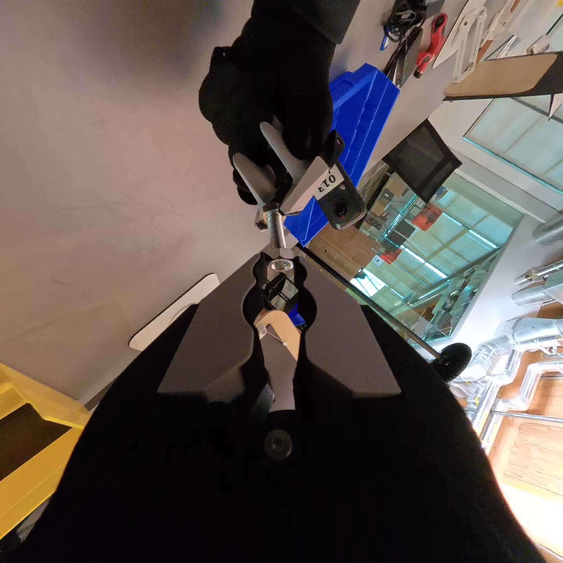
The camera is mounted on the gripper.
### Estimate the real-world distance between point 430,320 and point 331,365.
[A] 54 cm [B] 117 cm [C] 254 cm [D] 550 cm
[D] 550 cm

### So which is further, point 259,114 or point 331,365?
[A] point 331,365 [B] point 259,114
[B] point 259,114

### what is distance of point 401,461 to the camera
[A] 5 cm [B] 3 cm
[A] 5 cm

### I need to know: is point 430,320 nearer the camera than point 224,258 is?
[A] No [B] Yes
[A] No

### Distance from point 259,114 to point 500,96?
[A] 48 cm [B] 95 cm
[B] 95 cm

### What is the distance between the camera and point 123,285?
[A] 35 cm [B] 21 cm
[A] 35 cm

